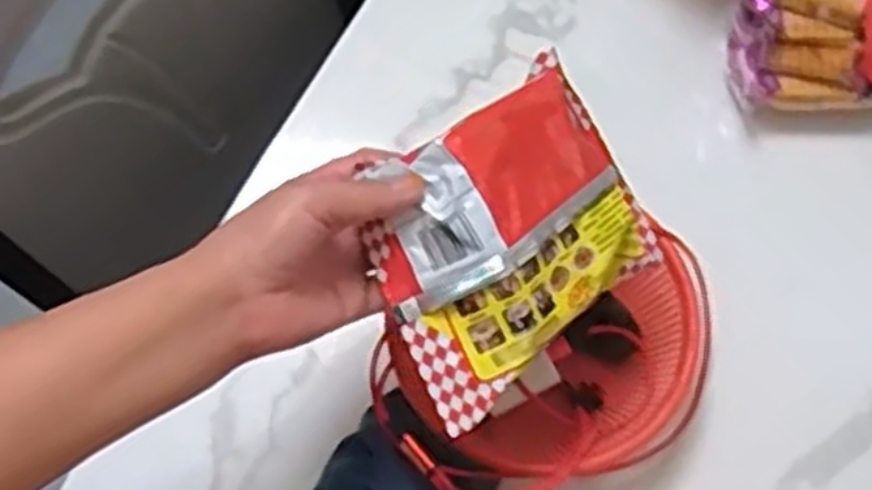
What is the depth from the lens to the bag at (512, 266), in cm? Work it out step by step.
Edge pixels: (398, 331), (616, 162)
True span parallel to the image plane ~ 13.7 cm
Apparent span = sqrt((616 - 398)**2 + (331 - 162)**2) = 276 px
Focal length ~ 1000 px
Distance from the camera = focal length * true span / apparent span = 1000 * 13.7 / 276 = 49.6 cm
